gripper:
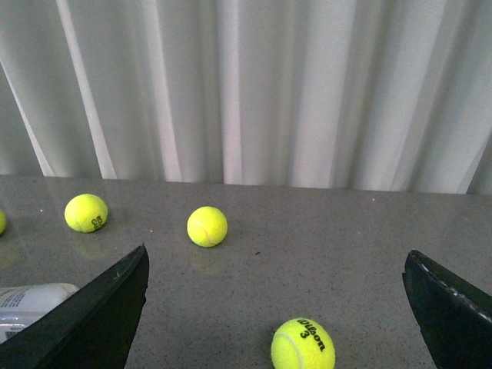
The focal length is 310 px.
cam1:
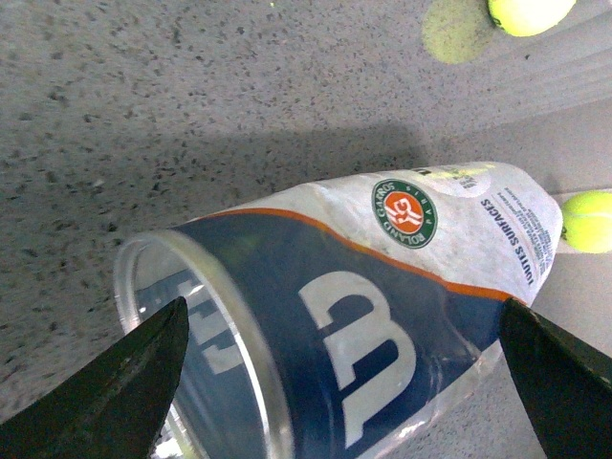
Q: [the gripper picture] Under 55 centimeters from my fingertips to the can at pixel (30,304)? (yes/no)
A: yes
